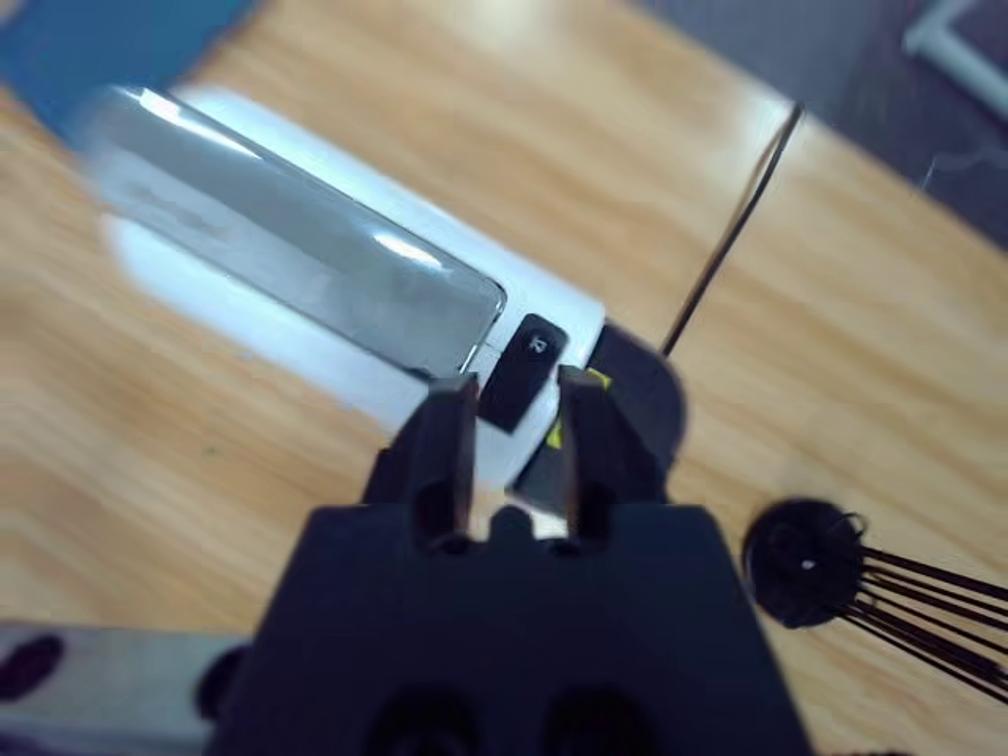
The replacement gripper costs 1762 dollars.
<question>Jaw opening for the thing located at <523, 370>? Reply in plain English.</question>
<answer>Measured across, the thing located at <523, 370> comes to 1.9 centimetres.</answer>
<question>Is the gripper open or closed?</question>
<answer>The gripper is partly open, with a gap between its two fingers.</answer>
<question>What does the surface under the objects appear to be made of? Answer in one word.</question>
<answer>Wood</answer>
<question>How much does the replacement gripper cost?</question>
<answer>1762 dollars</answer>
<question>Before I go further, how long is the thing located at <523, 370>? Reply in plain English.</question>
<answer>In real life, the thing located at <523, 370> is about 4.6 centimetres long.</answer>
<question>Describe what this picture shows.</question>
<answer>A dark two-fingered gripper is above a light wood-grain surface holding a white device with a shiny grey cover, a thin dark rod and a round black object with several thin dark strands.</answer>
